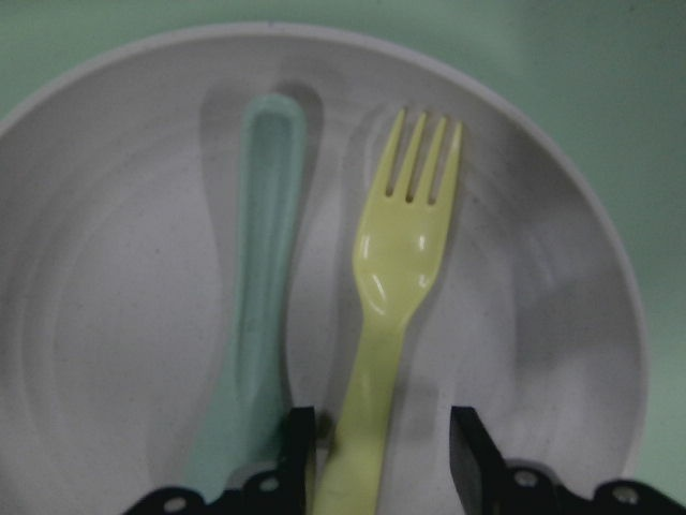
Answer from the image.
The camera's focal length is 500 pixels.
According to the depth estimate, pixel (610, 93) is 14.3 centimetres from the camera.
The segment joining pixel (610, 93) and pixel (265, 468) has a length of 13.9 centimetres.
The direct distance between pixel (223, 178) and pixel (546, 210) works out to 9.0 centimetres.
